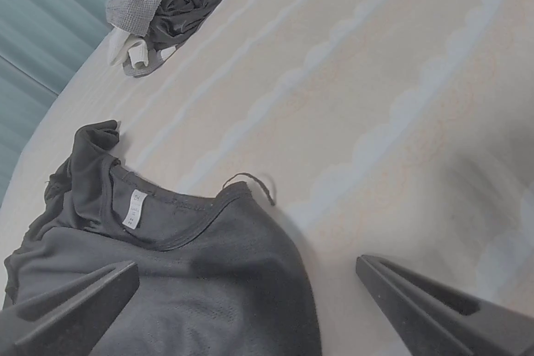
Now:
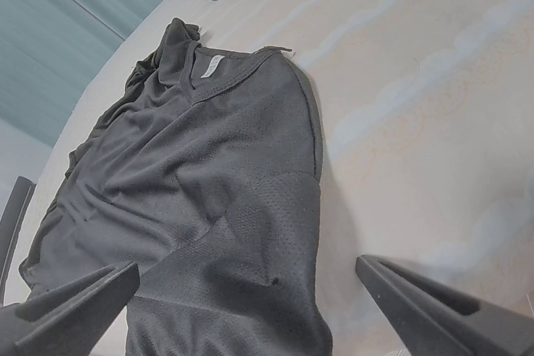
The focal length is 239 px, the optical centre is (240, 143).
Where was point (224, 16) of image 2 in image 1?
[144, 112]
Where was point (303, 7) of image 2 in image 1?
[240, 132]
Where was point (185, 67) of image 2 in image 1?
[104, 194]
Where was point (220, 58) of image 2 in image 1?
[142, 198]
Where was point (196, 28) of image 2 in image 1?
[113, 125]
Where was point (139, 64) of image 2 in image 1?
[53, 178]
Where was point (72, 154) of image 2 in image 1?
[6, 263]
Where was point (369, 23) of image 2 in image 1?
[343, 200]
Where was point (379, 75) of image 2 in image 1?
[362, 321]
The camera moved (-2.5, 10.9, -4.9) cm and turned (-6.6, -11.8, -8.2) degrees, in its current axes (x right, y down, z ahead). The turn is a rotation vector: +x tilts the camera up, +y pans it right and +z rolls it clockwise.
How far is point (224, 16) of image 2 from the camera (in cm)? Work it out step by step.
In image 1: (144, 112)
Lens distortion: too large to triangulate
Estimated depth ≈ 33.4 cm
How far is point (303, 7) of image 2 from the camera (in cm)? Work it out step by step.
In image 1: (240, 132)
Lens distortion: too large to triangulate
Estimated depth ≈ 21.2 cm
